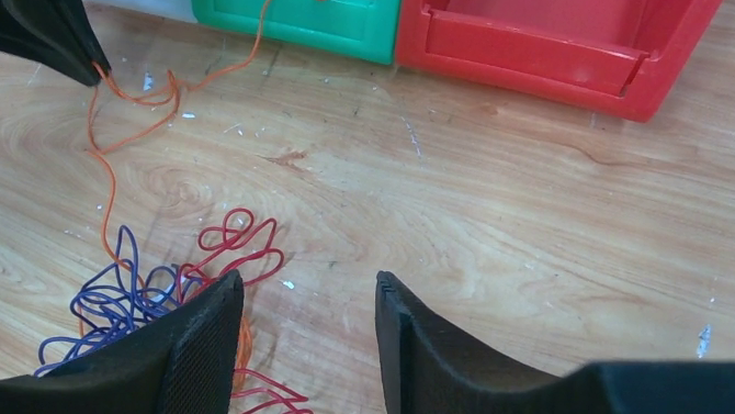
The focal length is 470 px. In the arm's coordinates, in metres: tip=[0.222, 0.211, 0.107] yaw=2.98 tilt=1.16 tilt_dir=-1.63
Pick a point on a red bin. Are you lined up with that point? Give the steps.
Red bin: pixel (509, 32)
Going straight down, the gripper lands at: (360, 313)
Error right in the image ≈ 0.077 m
Error up in the image ≈ 0.118 m
Image right, in the arm's axes = (cos(yaw), sin(yaw)) = (cos(2.98), sin(2.98)) = (-0.987, 0.161)
Image up, in the arm's axes = (-sin(yaw), cos(yaw)) = (-0.161, -0.987)
Move = error right · image right + error up · image up = 0.077 · (-0.987, 0.161) + 0.118 · (-0.161, -0.987) = (-0.095, -0.104) m
New position = tip + move = (0.222, 0.211) + (-0.095, -0.104) = (0.127, 0.107) m
Length of the move = √((-0.095)² + (-0.104)²) = 0.141 m
Lined up (within 0.02 m)? 0.141 ≥ 0.02, so no
